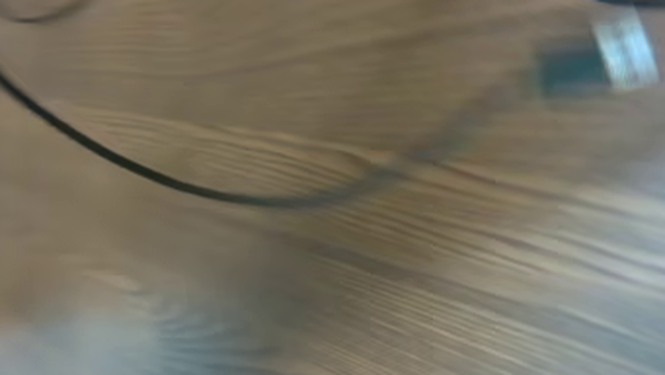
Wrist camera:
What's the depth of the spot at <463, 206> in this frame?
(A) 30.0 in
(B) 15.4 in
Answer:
B
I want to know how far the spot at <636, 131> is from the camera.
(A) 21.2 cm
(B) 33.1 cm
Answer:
B
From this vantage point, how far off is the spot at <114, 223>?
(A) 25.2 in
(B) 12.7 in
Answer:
A
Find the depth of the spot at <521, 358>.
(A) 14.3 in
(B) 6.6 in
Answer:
A
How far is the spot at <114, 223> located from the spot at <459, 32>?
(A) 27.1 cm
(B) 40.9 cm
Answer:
B
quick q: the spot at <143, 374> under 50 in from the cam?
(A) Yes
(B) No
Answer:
A
